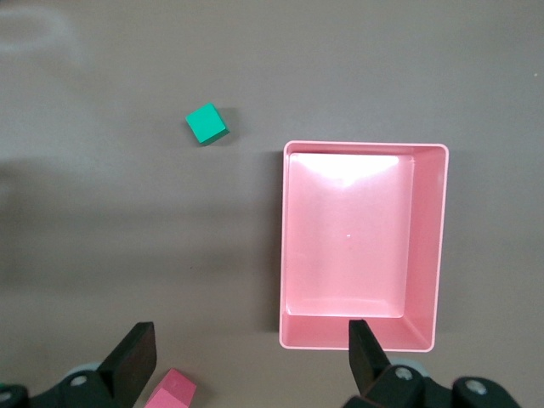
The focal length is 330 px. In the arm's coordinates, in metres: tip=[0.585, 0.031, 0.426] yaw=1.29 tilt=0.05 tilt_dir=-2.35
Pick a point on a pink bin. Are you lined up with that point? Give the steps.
Pink bin: pixel (430, 246)
Going straight down, the gripper lands at: (276, 216)
Error right in the picture ≈ 0.245 m
Error up in the picture ≈ -0.043 m
Picture right, in the arm's axes = (cos(yaw), sin(yaw)) = (cos(1.29), sin(1.29)) = (0.277, 0.961)
Picture up, in the arm's axes = (-sin(yaw), cos(yaw)) = (-0.961, 0.277)
Move = error right × picture right + error up × picture up = 0.245 × (0.277, 0.961) + (-0.043) × (-0.961, 0.277) = (0.109, 0.224) m
Target = tip + move = (0.585, 0.031) + (0.109, 0.224) = (0.694, 0.255) m
Length of the move = √(0.109² + 0.224²) = 0.249 m
Lined up (within 0.02 m)? 0.249 ≥ 0.02, so no
